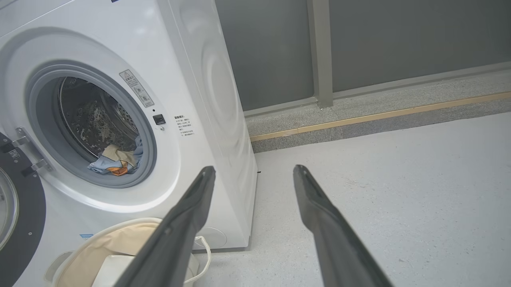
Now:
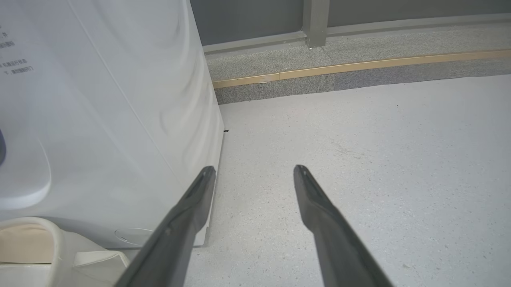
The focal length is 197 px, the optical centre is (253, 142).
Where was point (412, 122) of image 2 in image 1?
[408, 158]
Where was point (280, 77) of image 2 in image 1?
[299, 131]
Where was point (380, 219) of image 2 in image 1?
[381, 229]
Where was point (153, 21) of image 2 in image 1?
[225, 106]
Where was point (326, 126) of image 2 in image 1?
[337, 165]
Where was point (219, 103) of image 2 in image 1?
[254, 151]
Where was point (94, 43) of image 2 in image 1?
[209, 119]
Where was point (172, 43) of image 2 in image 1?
[231, 115]
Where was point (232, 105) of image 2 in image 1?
[263, 153]
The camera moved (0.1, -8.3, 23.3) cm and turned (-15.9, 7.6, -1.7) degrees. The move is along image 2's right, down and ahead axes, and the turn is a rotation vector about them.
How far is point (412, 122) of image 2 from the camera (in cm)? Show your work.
Same point in image 1: (408, 158)
Lens distortion: small
With the camera's turn undone = (408, 158) rotated by (15.9, -7.6, 1.7) degrees = (371, 108)
Shift in x = 371 - 412 = -41 px
Pixels from centre = 371 - 253 = 118 px
Depth = (focal length × move right - pixels from centre × move ahead) / shift = (197 × 0.1 - 118 × 23.3) / (-41) = (19.7 - 2749.4) / (-41) = -2729.7 / (-41) = 66.6 cm
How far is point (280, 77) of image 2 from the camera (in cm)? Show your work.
Same point in image 1: (299, 131)
Lens distortion: small
With the camera's turn undone = (299, 131) rotated by (15.9, -7.6, 1.7) degrees = (275, 76)
Shift in x = 275 - 280 = -5 px, too small to triangulate
Depth ≈ 85.1 cm
